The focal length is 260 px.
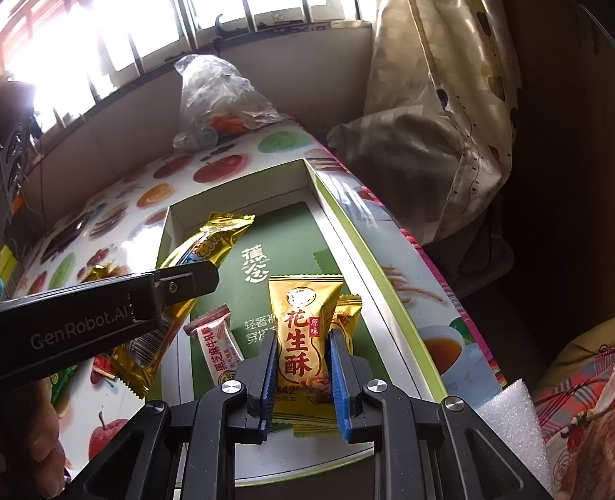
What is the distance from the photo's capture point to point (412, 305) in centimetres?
15.7

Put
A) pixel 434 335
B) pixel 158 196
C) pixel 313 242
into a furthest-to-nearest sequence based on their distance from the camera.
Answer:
pixel 158 196 → pixel 313 242 → pixel 434 335

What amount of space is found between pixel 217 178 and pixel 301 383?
1.047 feet

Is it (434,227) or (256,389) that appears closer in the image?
(256,389)

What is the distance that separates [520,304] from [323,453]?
82.0cm

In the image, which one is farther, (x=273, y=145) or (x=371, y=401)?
(x=273, y=145)

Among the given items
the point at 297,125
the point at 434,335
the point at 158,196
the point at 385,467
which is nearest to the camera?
the point at 385,467

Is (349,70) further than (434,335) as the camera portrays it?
Yes

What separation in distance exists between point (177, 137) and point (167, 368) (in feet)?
1.563

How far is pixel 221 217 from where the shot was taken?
0.173 m

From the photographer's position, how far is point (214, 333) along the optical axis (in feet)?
0.477

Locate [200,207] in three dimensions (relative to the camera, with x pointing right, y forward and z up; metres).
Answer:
(-0.110, 0.246, 0.045)

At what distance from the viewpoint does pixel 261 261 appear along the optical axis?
0.672 ft

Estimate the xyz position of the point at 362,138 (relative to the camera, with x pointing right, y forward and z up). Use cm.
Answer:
(12.6, 53.9, 25.7)

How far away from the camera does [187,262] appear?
0.450ft

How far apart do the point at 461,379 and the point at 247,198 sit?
243 mm

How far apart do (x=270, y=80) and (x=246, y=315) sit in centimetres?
58.0

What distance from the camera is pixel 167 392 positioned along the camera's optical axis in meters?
0.136

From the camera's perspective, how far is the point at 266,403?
0.228 feet

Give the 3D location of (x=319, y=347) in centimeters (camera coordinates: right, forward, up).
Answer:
(0.5, 10.3, -4.1)

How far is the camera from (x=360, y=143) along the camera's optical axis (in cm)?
54.6

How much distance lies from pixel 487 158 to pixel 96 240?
716 millimetres

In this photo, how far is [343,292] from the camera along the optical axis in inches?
6.70
